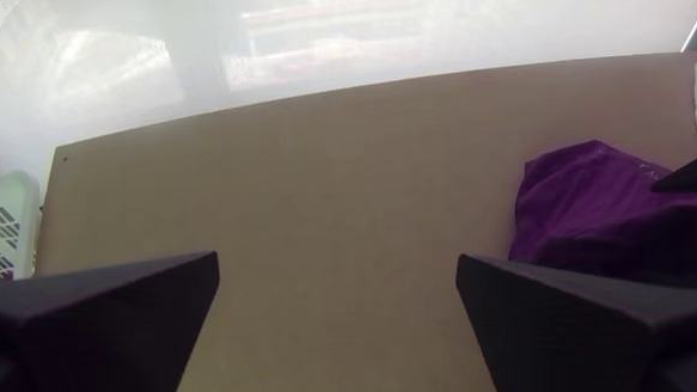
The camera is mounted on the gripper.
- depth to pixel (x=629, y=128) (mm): 487
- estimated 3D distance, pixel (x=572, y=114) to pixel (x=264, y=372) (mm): 489
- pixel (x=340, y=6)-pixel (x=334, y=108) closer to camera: pixel (x=334, y=108)
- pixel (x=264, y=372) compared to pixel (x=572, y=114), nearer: pixel (x=264, y=372)
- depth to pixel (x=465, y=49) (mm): 787
